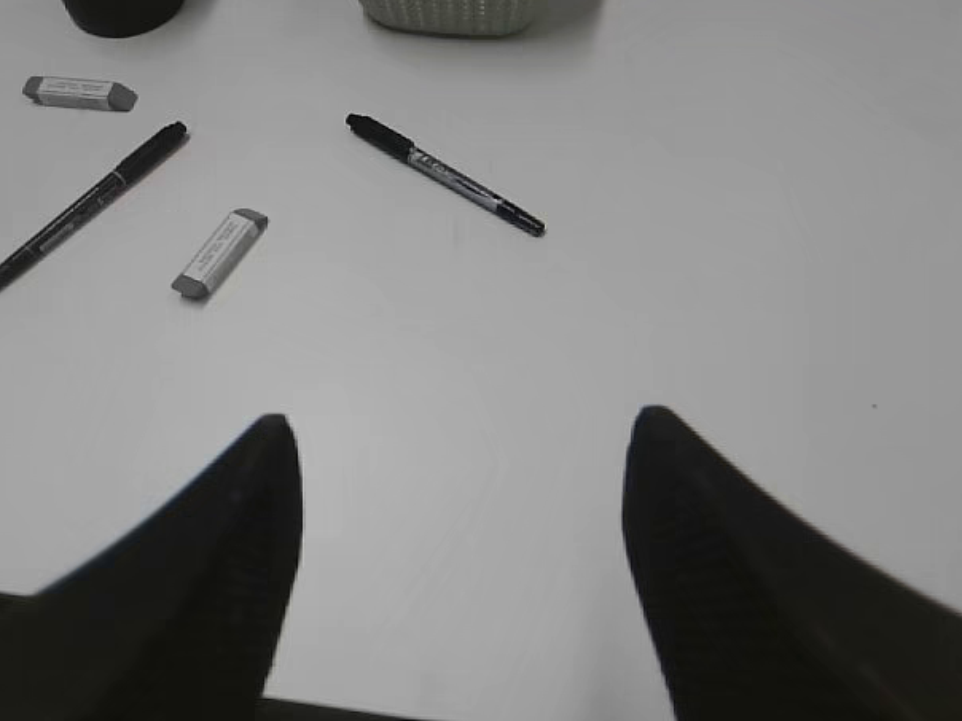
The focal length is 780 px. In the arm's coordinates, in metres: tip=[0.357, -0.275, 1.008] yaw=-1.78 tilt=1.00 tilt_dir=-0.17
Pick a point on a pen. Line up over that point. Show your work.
Pen: at (367, 128)
Going straight down, the gripper lands at: (488, 679)
Offset right in the image ≈ -0.063 m
Offset up in the image ≈ 0.293 m
Image right, in the arm's axes = (cos(yaw), sin(yaw)) = (cos(-1.78), sin(-1.78)) = (-0.208, -0.978)
Image up, in the arm's axes = (-sin(yaw), cos(yaw)) = (0.978, -0.208)
Move = offset right × image right + offset up × image up = -0.063 × (-0.208, -0.978) + 0.293 × (0.978, -0.208) = (0.300, 0.001) m
Target = tip + move = (0.357, -0.275) + (0.300, 0.001) = (0.657, -0.274) m
Distance to move = √(0.300² + 0.001²) = 0.300 m
Already lined up (within 0.02 m)? 0.300 ≥ 0.02, so no
